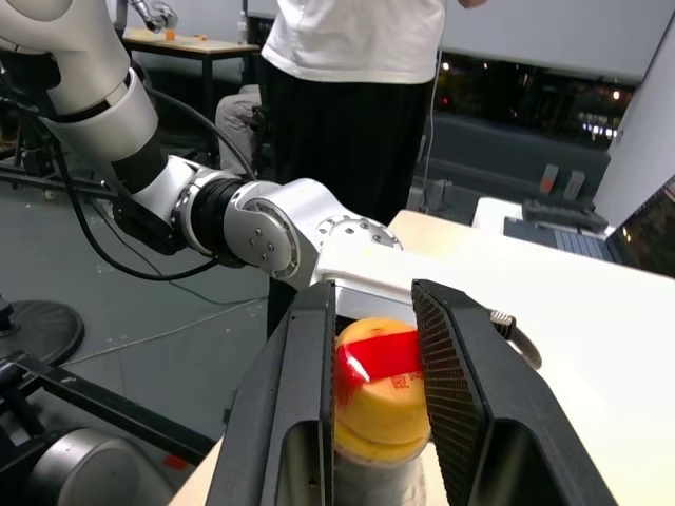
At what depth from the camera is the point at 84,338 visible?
1183mm

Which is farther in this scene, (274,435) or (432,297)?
(432,297)

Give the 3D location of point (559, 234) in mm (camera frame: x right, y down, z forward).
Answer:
(490, -32, 894)

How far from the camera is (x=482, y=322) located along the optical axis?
7.6cm

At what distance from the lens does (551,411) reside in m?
0.06

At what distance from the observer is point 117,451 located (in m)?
0.35

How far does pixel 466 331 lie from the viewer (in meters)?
0.07

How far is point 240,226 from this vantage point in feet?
0.89

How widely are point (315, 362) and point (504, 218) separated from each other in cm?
92.8

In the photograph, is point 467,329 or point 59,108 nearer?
point 467,329

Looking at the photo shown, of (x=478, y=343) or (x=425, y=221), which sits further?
(x=425, y=221)

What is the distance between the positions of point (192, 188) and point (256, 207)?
0.225 ft

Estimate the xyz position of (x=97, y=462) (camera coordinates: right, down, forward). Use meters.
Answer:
(-0.192, 0.174, 0.336)

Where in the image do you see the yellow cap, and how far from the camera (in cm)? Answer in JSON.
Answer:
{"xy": [383, 408], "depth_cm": 9.0}

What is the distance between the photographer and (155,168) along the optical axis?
0.29 metres

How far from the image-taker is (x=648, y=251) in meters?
0.88
